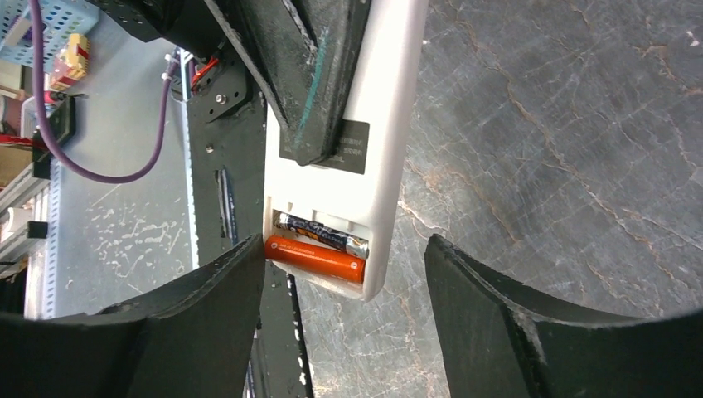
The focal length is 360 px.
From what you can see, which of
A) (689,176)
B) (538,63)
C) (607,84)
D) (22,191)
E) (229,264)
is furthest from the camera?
(22,191)

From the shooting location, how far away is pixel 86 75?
60.8cm

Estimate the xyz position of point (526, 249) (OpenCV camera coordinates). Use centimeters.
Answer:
(10.4, 2.9, 21.0)

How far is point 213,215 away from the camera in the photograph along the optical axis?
1.186ft

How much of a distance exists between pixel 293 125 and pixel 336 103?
0.02m

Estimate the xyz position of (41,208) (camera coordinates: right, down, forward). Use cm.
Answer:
(-54.1, 1.5, 62.4)

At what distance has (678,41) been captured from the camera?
7.33 inches

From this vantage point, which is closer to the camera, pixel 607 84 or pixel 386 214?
pixel 386 214

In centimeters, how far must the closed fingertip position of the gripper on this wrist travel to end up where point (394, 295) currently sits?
11.7

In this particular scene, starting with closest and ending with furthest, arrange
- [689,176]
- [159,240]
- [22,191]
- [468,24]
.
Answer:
1. [689,176]
2. [468,24]
3. [159,240]
4. [22,191]

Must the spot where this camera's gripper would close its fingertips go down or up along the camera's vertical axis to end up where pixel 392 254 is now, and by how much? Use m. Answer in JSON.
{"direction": "down", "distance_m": 0.022}

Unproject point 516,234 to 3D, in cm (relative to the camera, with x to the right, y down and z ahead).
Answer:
(10.0, 2.0, 21.4)

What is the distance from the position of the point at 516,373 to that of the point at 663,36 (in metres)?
0.22

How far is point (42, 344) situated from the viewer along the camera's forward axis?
4.4 cm

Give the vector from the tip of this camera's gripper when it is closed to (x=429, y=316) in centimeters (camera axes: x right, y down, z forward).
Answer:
(5.4, 5.9, 8.5)

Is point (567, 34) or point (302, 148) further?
point (567, 34)

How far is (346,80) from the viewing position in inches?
4.29

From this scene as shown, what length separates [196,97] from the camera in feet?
1.33

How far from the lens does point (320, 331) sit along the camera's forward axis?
0.28 m

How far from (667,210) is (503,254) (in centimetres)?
8.2

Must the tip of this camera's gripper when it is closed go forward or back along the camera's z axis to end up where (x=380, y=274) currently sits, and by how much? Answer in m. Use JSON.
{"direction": "back", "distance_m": 0.019}

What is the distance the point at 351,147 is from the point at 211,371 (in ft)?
0.25

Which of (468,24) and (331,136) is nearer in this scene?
(331,136)

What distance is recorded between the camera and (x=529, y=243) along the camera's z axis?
210mm

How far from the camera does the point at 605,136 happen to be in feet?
0.65

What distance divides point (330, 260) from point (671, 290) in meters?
0.17

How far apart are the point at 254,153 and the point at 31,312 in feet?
1.76
